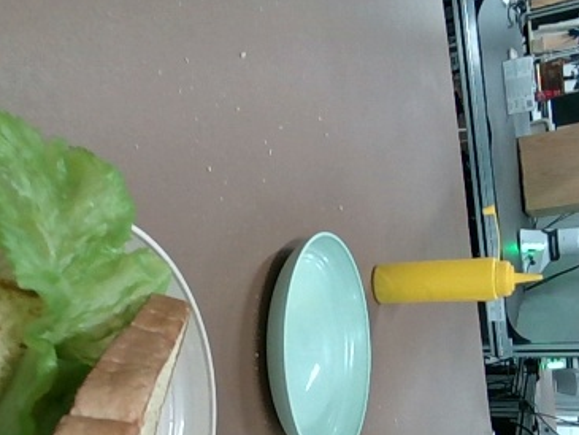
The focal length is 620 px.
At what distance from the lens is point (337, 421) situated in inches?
21.52

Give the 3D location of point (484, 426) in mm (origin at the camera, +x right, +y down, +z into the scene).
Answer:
(453, 487, 1432)

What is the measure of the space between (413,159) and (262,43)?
1.705ft

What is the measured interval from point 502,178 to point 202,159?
6.821ft

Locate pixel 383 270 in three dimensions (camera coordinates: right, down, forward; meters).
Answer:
(0.109, 0.064, 0.733)

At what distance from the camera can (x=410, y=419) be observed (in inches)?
32.71

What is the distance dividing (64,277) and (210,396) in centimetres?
15.8

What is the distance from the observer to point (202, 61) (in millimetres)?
426

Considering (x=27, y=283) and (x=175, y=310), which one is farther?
(x=175, y=310)

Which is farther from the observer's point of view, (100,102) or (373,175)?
(373,175)

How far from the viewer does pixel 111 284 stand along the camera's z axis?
0.23 metres

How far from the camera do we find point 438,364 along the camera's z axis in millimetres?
1036

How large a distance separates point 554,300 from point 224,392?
2398 millimetres

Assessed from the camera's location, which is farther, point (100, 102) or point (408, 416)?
point (408, 416)

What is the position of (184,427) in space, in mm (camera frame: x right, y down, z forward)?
(-59, 118, 331)

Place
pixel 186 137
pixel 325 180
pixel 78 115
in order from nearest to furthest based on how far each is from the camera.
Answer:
pixel 78 115
pixel 186 137
pixel 325 180

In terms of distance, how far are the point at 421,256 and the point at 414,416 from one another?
24.9 centimetres

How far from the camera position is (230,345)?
0.42 metres

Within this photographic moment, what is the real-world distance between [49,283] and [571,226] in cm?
279.5

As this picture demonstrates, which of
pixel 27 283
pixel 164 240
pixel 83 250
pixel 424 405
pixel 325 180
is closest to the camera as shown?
pixel 27 283

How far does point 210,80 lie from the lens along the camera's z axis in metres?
0.43

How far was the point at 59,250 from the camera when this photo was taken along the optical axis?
216 millimetres

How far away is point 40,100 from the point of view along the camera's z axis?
0.28 meters
